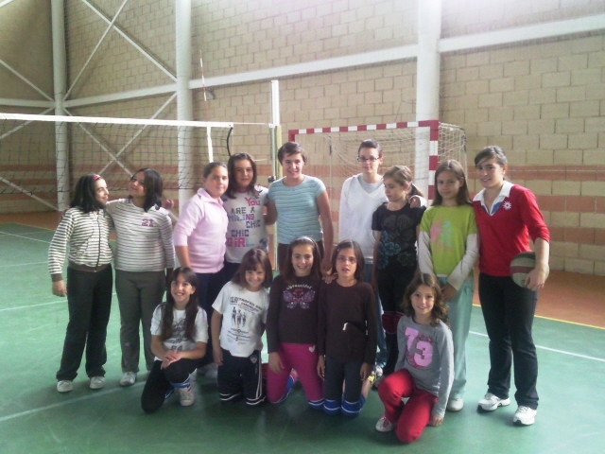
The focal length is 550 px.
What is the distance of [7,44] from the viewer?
550 inches

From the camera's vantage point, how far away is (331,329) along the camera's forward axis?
121 inches

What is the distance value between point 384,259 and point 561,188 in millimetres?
4494

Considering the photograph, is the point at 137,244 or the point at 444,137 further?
the point at 444,137

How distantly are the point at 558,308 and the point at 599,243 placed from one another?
1.75m

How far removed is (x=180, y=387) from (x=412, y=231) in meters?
1.64

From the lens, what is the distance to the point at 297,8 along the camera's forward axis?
30.2ft

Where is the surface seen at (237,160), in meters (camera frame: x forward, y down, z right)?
(3.53, -0.43, -0.41)

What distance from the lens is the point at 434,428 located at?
9.68ft

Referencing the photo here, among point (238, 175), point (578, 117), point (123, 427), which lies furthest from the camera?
point (578, 117)

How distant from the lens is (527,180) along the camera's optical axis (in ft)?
23.3

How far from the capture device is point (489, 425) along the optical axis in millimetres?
2986

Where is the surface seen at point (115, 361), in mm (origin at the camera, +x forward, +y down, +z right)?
(4004, 974, -1350)

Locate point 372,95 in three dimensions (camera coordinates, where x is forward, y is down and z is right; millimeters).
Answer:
(8367, -1993, 1064)

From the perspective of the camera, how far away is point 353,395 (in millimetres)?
3049

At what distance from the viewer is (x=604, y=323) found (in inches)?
192

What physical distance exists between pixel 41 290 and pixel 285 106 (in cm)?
516

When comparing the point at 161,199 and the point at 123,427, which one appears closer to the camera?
the point at 123,427

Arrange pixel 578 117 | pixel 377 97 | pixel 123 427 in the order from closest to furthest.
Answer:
pixel 123 427
pixel 578 117
pixel 377 97

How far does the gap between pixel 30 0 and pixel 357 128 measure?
11.6 meters

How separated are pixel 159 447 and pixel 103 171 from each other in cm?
1192

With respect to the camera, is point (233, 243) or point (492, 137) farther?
point (492, 137)

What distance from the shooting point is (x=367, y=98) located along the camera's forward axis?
845 centimetres
